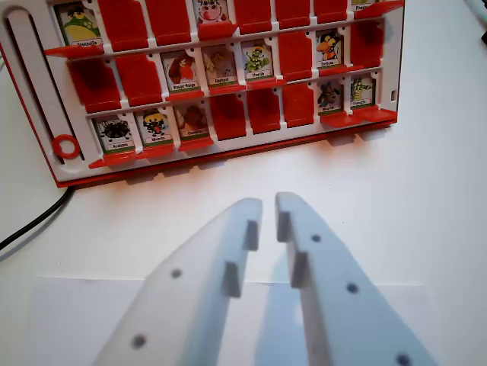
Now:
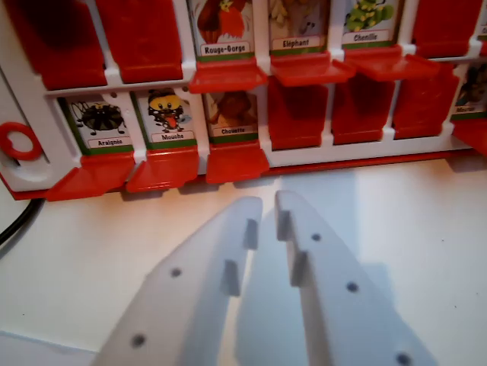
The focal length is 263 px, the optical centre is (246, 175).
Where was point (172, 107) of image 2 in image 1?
[157, 120]
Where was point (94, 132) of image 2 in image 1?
[111, 139]
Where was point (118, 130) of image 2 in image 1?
[125, 137]
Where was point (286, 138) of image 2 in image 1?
[225, 132]
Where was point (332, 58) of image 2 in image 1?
[240, 84]
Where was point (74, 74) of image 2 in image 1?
[103, 103]
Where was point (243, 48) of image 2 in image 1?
[194, 85]
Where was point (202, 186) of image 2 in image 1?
[178, 170]
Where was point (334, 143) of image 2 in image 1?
[254, 133]
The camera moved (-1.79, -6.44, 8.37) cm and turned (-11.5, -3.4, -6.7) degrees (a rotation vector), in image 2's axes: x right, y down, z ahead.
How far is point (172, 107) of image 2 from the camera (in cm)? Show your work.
In image 1: (157, 120)
Lens distortion: small
Corrected for the turn = (157, 120) rotated by (11.5, 3.4, 6.7) degrees = (179, 53)
Parallax in y = 53 - 107 = -54 px
Pixels from centre = 53 - 175 = -122 px
Depth = (focal length × move down - pixels from centre × move ahead) / parallax = (263 × (-6.44) - (-122) × 8.37) / (-54) = (-1693.72 - (-1021.14)) / (-54) = -672.58 / (-54) = 12.5 cm
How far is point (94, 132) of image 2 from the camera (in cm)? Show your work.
In image 1: (111, 139)
Lens distortion: small
Corrected for the turn = (111, 139) rotated by (11.5, 3.4, 6.7) degrees = (132, 69)
Parallax in y = 69 - 132 = -63 px
Pixels from centre = 69 - 175 = -106 px
Depth = (focal length × move down - pixels from centre × move ahead) / parallax = (263 × (-6.44) - (-106) × 8.37) / (-63) = (-1693.72 - (-887.22)) / (-63) = -806.5 / (-63) = 12.8 cm
